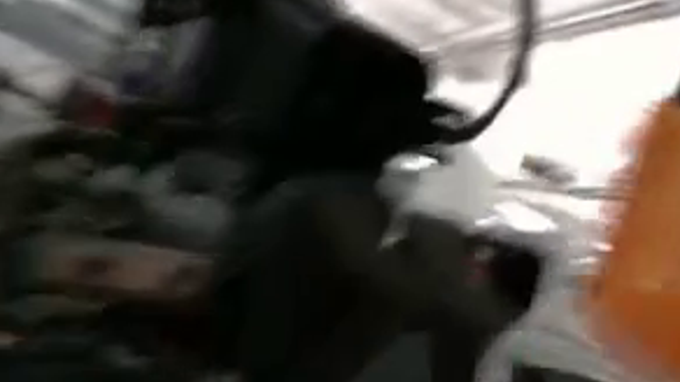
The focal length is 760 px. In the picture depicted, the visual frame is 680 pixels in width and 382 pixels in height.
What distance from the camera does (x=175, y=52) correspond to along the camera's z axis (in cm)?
27.8

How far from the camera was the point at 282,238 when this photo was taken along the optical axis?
18.8cm

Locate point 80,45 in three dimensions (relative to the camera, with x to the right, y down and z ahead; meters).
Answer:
(-1.483, -0.830, 4.541)

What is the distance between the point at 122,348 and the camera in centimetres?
19.2

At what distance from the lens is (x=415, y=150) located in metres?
0.259

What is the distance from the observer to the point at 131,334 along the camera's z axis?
192 millimetres

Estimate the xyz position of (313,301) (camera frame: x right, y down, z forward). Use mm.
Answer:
(-6, 28, 188)

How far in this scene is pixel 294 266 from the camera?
18.8 cm

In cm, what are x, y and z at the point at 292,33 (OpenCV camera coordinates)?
(-1.4, -4.7, 23.3)

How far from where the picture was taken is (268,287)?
0.616 ft

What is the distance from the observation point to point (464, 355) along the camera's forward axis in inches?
6.59

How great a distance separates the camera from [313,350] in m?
0.188

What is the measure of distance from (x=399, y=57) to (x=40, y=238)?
0.117 metres
